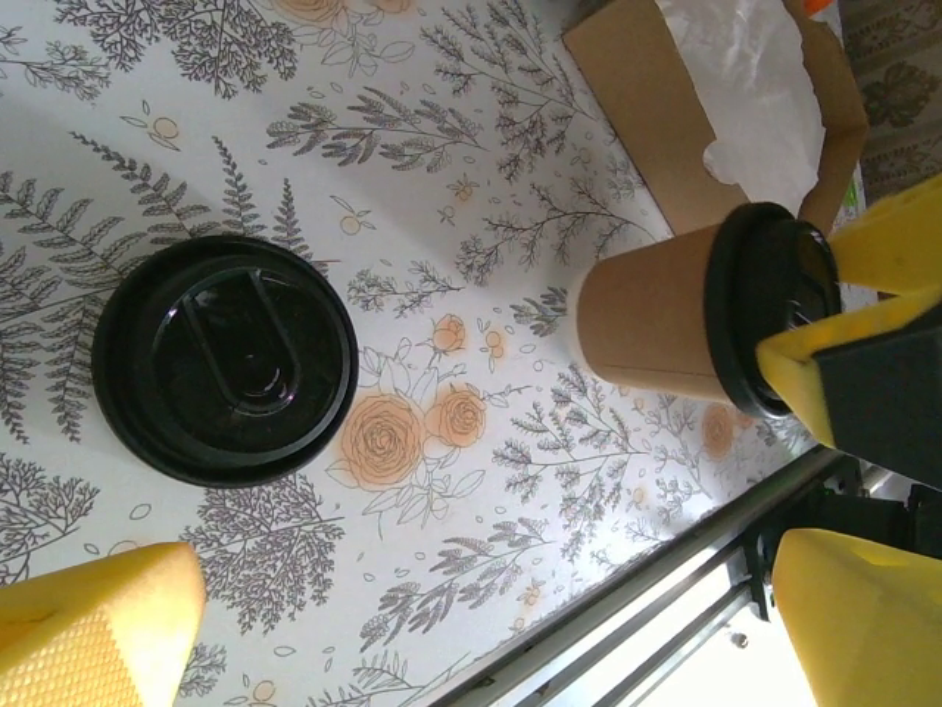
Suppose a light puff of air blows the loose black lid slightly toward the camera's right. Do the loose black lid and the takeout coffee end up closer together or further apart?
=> closer together
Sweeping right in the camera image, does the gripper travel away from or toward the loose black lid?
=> away from
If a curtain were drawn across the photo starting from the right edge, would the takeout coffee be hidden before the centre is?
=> yes
